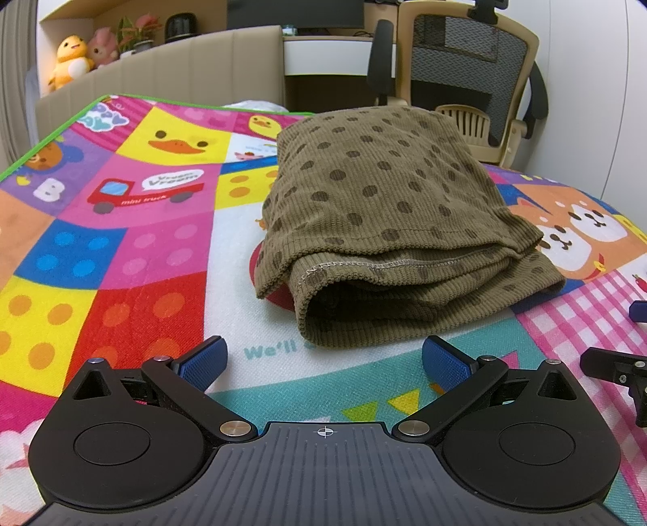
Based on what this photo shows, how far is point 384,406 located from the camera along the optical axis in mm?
127

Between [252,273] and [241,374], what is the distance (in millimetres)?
80

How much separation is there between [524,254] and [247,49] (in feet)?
3.904

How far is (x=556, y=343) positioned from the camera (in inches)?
5.83

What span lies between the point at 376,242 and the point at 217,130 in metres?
0.553

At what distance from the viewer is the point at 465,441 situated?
0.171 ft

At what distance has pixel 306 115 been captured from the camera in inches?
31.45

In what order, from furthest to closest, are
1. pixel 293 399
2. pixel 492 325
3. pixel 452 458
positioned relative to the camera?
pixel 492 325, pixel 293 399, pixel 452 458

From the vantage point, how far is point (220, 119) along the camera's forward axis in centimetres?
59.3

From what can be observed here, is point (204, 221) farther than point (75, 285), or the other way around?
point (204, 221)

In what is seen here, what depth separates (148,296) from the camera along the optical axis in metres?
0.182

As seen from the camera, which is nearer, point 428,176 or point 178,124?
point 428,176

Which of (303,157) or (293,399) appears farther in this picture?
(303,157)

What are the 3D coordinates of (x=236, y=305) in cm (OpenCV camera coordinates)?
(-5.5, 2.2, 17.7)

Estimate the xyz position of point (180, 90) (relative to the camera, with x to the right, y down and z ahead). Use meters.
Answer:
(-0.595, -0.732, 0.973)

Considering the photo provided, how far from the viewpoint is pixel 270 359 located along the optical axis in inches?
5.76

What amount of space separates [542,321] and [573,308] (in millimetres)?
45

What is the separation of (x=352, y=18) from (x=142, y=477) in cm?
169.8

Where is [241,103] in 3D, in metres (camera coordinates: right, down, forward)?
(-0.318, -0.622, 0.982)

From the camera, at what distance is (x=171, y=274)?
0.657 feet

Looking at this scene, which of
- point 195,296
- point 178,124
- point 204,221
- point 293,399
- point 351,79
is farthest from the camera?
point 351,79

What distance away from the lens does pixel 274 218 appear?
0.187 m

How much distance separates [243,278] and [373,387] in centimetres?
11.1
